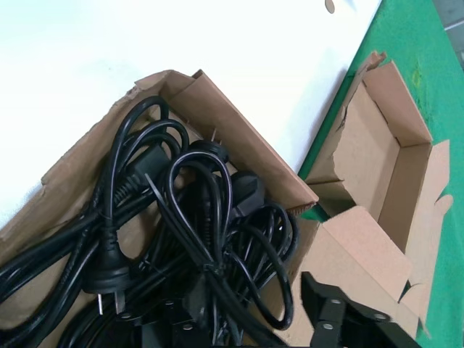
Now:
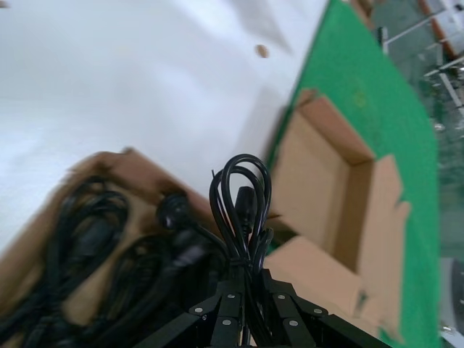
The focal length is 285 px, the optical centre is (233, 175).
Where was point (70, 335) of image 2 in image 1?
[123, 266]
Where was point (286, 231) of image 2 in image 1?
[344, 199]
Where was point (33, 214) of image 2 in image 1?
[85, 132]
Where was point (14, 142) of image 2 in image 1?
[71, 47]
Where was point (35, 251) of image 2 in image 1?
[88, 170]
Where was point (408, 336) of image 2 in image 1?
[434, 333]
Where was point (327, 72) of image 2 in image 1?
[389, 42]
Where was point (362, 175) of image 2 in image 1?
[415, 157]
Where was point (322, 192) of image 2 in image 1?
[371, 168]
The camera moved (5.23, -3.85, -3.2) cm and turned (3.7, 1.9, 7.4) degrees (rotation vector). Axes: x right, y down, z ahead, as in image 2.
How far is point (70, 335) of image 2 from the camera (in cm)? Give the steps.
Match in image 1: (123, 266)
Lens distortion: small
Without the rotation = (123, 266) rotated by (-3.7, -1.9, -7.4) degrees = (124, 303)
Disparity in x = 124 - 70 = 54 px
Pixels from centre = 124 - 233 = -109 px
Depth = (focal length * move right - pixels from centre * move ahead) / disparity = (285 * 5.23 - (-109) * (-3.2)) / 54 = (1490.55 - 348.8) / 54 = 1141.75 / 54 = 21.1 cm
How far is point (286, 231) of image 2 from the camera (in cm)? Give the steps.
Match in image 1: (344, 199)
Lens distortion: small
Without the rotation = (344, 199) rotated by (-3.7, -1.9, -7.4) degrees = (337, 203)
Disparity in x = 337 - 286 = 51 px
Pixels from centre = 337 - 233 = 104 px
Depth = (focal length * move right - pixels from centre * move ahead) / disparity = (285 * 5.23 - 104 * (-3.2)) / 51 = (1490.55 - (-332.8)) / 51 = 1823.35 / 51 = 35.8 cm
